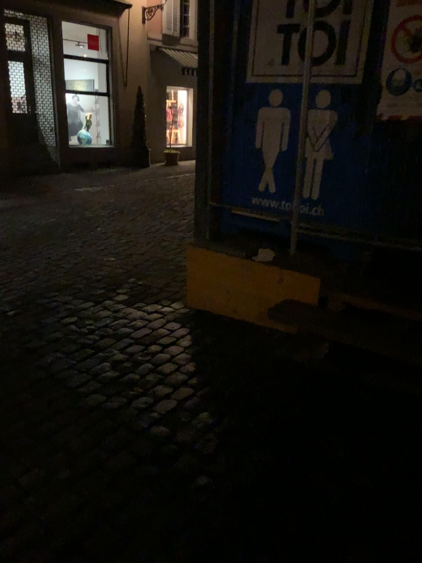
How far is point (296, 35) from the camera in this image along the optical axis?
273 cm

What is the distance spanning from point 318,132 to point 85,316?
211 centimetres

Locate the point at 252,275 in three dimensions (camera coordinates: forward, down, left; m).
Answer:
(3.15, 0.00, -0.29)

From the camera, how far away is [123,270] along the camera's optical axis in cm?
450

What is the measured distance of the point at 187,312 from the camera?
11.5 ft

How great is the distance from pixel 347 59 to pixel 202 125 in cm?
118

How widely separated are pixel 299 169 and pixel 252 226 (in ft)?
2.11

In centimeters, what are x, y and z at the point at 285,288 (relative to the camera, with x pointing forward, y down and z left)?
(300, 8, -49)

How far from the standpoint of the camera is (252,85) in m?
2.98

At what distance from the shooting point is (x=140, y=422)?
226 cm

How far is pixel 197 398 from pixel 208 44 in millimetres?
2306

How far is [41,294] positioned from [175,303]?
1216mm

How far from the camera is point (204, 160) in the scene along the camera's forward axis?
3527 millimetres

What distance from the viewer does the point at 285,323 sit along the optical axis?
276 cm

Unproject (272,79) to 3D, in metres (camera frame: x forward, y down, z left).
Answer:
(2.88, -1.21, -0.39)

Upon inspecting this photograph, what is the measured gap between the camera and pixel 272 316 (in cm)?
276

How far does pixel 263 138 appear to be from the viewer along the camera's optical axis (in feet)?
9.88
